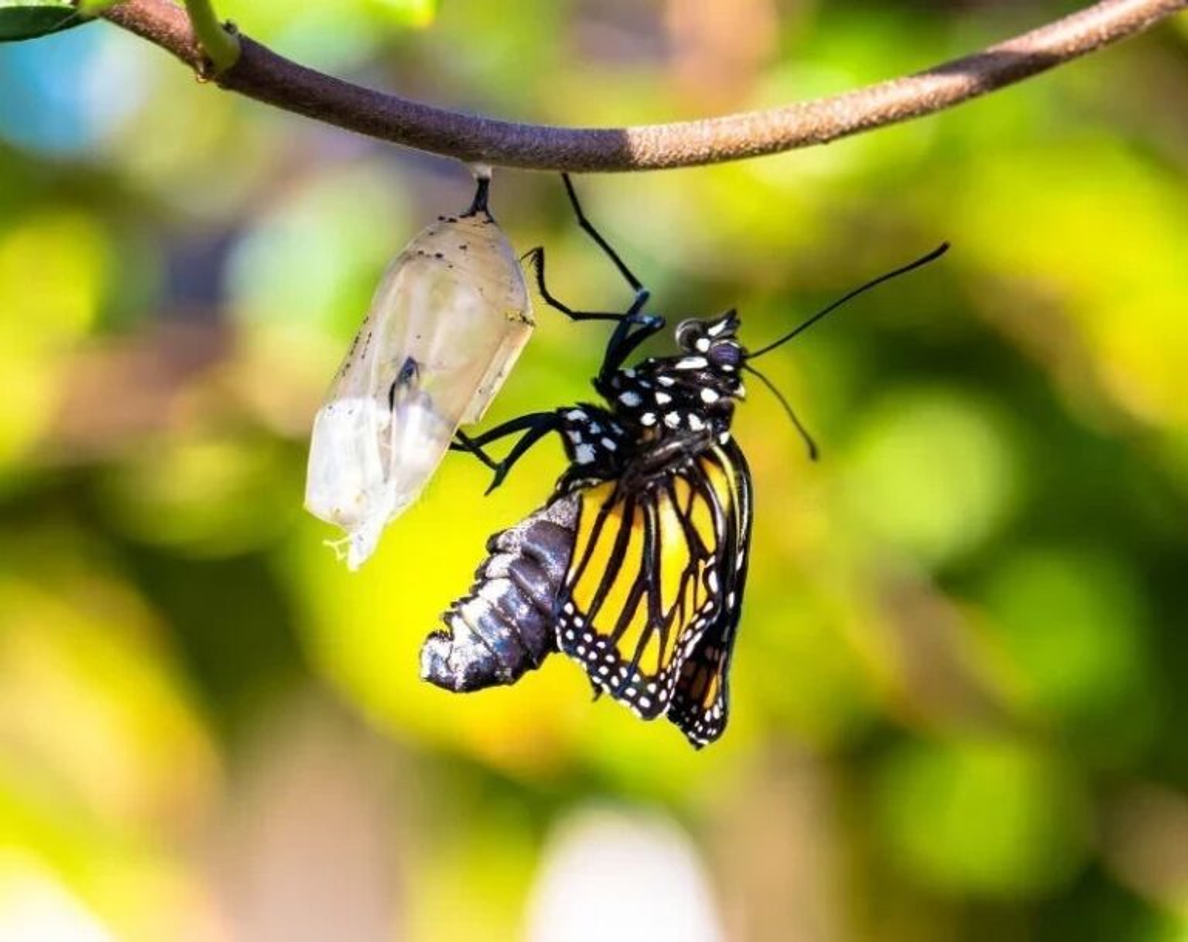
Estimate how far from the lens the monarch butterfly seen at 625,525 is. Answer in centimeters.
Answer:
18.7 centimeters.
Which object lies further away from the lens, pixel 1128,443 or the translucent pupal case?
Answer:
Pixel 1128,443.
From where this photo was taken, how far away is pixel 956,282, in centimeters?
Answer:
24.5 centimeters.
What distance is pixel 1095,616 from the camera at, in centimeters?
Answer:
24.9 centimeters.
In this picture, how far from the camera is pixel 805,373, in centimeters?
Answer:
24.6 centimeters.
